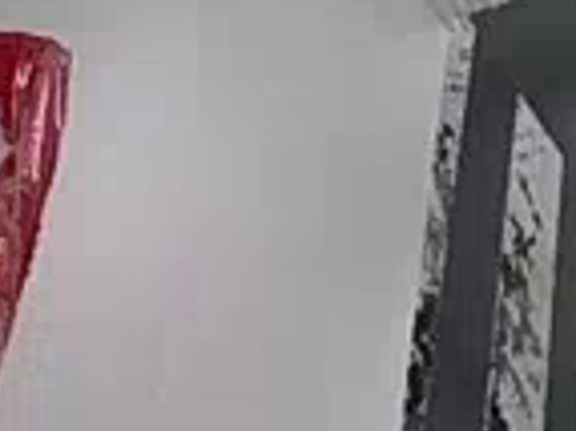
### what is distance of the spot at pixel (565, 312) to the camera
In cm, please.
297.4 centimeters

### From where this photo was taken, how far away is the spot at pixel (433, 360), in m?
2.167 meters

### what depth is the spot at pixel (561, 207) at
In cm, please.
305.1 centimeters

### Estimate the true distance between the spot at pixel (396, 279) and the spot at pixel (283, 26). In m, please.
0.168 meters

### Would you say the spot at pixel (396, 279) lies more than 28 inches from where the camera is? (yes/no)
No

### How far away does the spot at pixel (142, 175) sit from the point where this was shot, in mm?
373 millimeters

